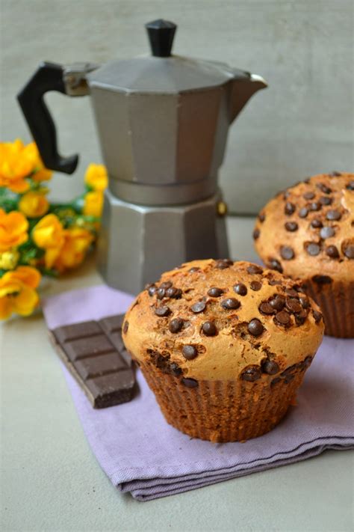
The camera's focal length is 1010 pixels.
* **more remote of the octagonal metal base and the second chocolate chip muffin at [223, 346]:** the octagonal metal base
* **nearest to cam (the pleated paper cup at [225, 403]|the stovetop espresso maker):** the pleated paper cup
* **sensor-to-spot at [346, 26] distance:** 68.3cm
* **the black plastic handle at [44, 117] distance to camera:** 64.1cm
* **the pleated paper cup at [225, 403] to the octagonal metal base at [156, 239] straight line:** 16.1cm
* **viewer distance to the spot at [145, 158]:** 61.5cm
* **est. distance the spot at [19, 389] to the stovetop espresso maker at [150, 152]:** 16.2cm
